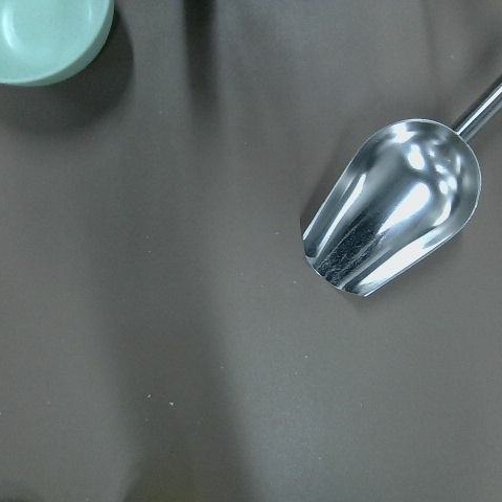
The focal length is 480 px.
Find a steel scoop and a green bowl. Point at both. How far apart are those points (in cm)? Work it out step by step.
Steel scoop: at (395, 204), depth: about 37.3 cm
Green bowl: at (24, 31), depth: about 37.8 cm
Gap across the image: about 32.0 cm
Depth gap = 37.8 - 37.3 = 0.5 cm
Straight-line distance = sqrt(gap across the image^2 + depth gap^2) = sqrt(32.0^2 + 0.5^2) = 32.0 cm
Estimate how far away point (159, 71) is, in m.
0.386
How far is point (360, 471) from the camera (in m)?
0.404
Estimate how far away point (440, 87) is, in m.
0.391
